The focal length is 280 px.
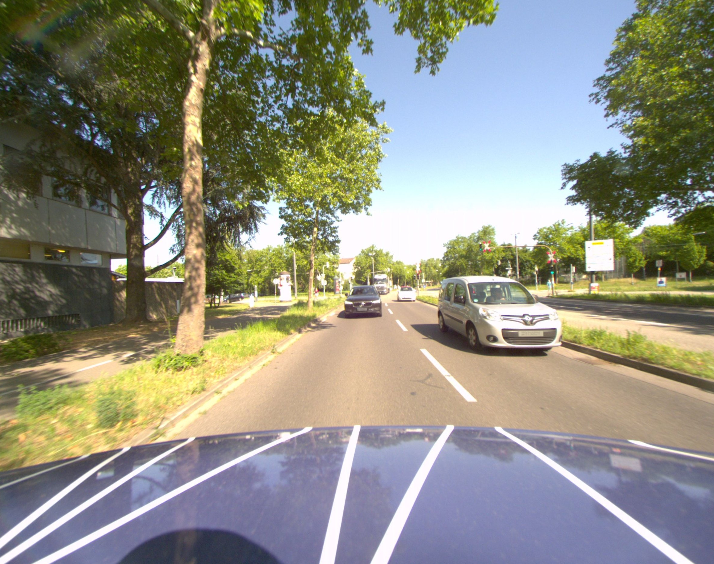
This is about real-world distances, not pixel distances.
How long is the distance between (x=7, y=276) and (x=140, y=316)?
429cm

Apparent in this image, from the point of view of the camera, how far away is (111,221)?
1432cm

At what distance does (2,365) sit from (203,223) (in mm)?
7980

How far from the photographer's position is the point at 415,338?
8835 millimetres

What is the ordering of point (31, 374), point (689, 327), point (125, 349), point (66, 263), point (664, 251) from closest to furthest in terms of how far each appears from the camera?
point (31, 374), point (125, 349), point (689, 327), point (66, 263), point (664, 251)

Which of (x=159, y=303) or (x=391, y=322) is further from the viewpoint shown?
(x=159, y=303)

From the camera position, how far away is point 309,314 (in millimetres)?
15379

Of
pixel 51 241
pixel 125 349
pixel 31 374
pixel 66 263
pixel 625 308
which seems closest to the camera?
pixel 31 374

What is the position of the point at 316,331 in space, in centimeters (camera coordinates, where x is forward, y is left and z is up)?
(1076, 155, -194)

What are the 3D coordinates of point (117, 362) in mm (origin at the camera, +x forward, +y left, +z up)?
(6829, 5931, -2016)

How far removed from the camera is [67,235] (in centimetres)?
1213

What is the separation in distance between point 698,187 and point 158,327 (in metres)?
30.4

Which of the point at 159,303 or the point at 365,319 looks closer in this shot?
the point at 365,319

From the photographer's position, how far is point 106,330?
39.6ft

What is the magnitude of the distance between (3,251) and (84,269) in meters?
2.87

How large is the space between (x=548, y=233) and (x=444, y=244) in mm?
24449

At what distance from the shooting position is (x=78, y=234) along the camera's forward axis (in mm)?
12629

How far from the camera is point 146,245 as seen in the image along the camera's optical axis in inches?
512

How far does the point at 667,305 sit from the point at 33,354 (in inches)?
1081

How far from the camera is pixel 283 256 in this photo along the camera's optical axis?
262 ft

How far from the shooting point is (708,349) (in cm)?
657

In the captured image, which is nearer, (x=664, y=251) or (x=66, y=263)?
(x=66, y=263)

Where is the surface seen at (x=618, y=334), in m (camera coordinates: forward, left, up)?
(8.69, -8.36, -1.67)
